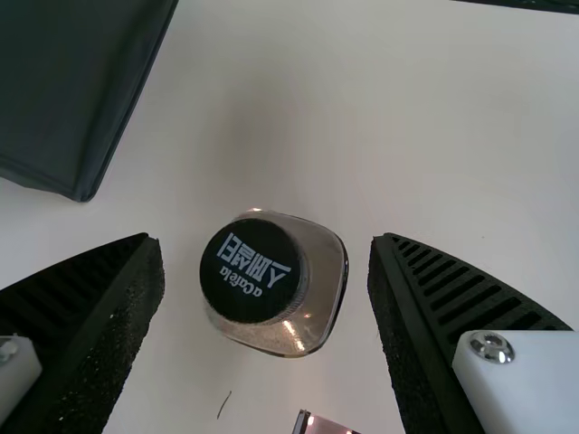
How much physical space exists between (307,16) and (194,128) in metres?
0.16

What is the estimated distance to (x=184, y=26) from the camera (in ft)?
1.19

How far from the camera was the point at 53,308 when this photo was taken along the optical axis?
0.08 metres

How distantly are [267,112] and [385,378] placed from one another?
24.4cm

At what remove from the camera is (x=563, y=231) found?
0.27 meters

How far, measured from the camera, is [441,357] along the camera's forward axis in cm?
7.2

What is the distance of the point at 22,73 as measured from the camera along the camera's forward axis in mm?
246

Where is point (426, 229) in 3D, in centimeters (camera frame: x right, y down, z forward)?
(11.0, 1.4, 28.4)

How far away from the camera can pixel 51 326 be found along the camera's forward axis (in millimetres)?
76

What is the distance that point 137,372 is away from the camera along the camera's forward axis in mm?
284

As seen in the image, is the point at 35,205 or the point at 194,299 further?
the point at 35,205

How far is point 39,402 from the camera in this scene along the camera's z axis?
0.200ft

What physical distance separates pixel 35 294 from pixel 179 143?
0.26 m

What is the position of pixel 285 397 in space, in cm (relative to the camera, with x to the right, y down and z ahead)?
(-0.3, 14.1, 26.6)

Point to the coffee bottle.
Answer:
[262, 271]

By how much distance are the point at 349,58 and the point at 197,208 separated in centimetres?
19.8

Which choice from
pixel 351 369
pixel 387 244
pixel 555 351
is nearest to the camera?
pixel 555 351

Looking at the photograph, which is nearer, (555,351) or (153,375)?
(555,351)
